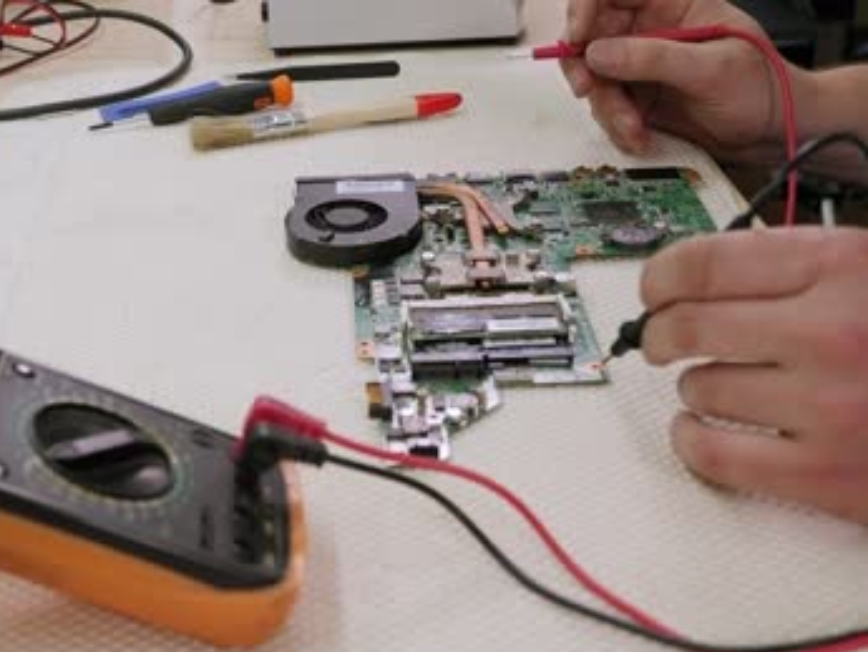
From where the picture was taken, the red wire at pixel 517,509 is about 755 mm away.
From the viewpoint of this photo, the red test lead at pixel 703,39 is 1031 mm away.
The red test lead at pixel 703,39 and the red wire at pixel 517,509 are 399 mm apart.
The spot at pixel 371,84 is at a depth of 1169 mm.
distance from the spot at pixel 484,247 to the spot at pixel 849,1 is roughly 730 mm
